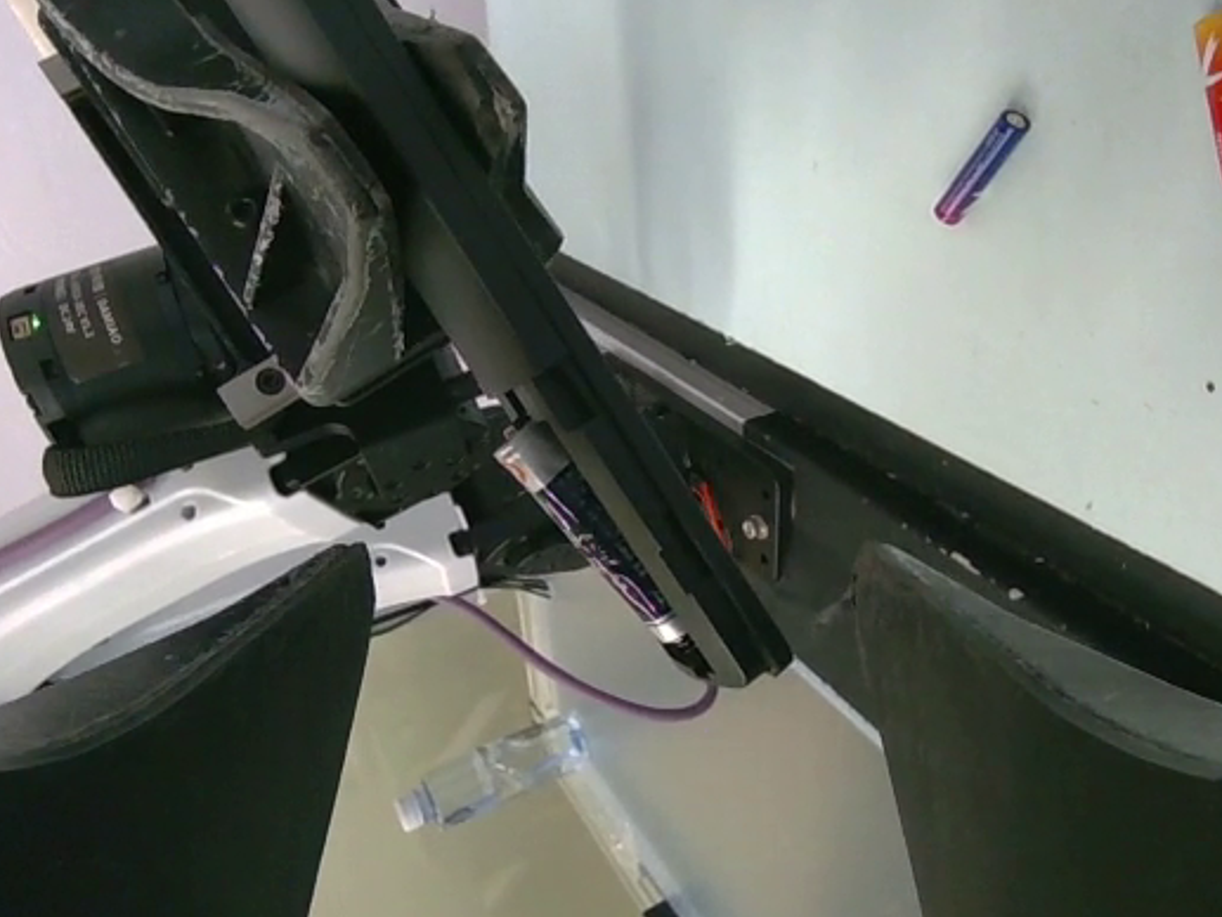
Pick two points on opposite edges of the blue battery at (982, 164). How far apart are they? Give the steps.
Actual size ≈ 4.4 cm
Edge pixels: (941, 220), (1020, 115)
Size in the image = √((1020 − 941)² + (220 − 115)²) = 131 px
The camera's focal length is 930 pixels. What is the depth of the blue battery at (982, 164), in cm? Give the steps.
Depth = focal length × actual size / size in the image = 930 × 4.4 / 131 = 31.2 cm
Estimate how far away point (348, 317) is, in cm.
15.3
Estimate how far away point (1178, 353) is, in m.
0.27
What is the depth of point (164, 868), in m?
0.08
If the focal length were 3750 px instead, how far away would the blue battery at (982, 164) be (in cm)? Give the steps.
Depth = focal length × actual size / size in the image = 3750 × 4.4 / 131 = 126.0 cm
